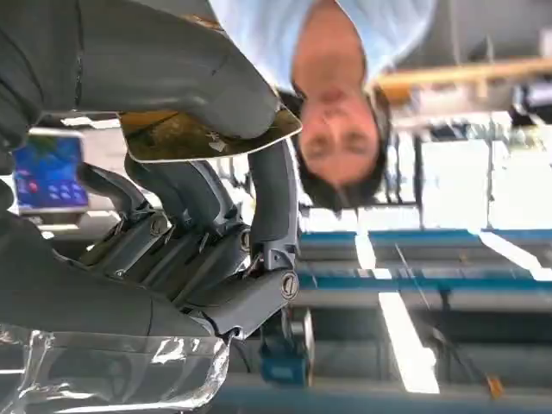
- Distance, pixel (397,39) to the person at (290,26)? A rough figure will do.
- 0.19 m.
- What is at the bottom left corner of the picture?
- It is a piece of clear, shiny plastic.
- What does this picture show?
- A dark grey robotic hand holds a thin brownish object in a bright indoor space, with a blurry person in the background who appears upside down.
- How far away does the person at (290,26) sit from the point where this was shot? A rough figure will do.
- 0.65 m.
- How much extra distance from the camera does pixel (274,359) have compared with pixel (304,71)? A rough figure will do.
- 1.20 m.
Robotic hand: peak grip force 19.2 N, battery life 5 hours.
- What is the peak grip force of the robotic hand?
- 19.2 N
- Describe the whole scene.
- A dark grey mechanical hand with jointed fingers fills the left side, gripping a thin, flat, brownish item. Behind it, the blurry room appears upside down, with a person in a light blue top, bright windows and long ceiling lights. A lit screen is visible at the left.
